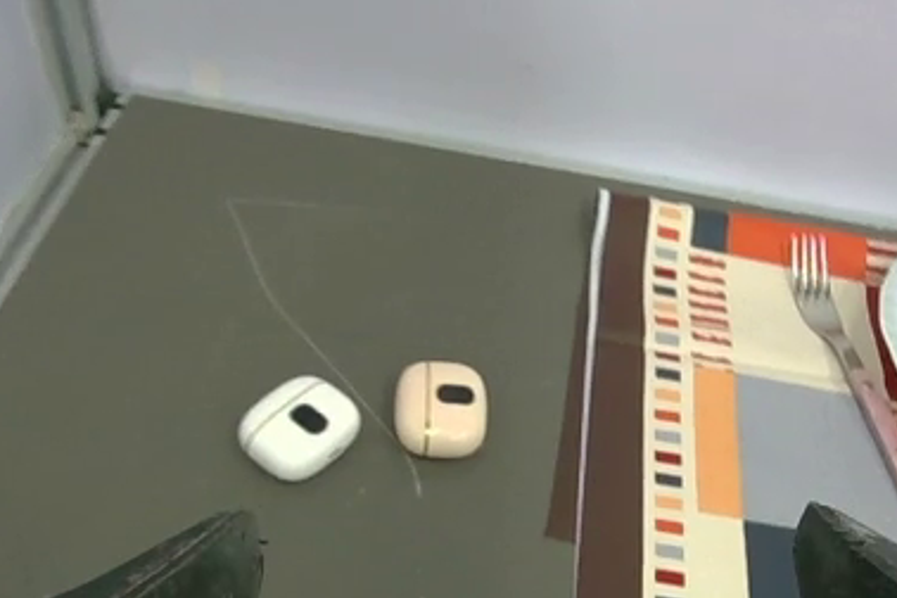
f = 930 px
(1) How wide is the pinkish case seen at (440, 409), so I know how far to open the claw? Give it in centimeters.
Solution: 4.5 cm
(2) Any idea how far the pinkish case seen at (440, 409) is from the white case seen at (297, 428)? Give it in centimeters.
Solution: 6.8 cm
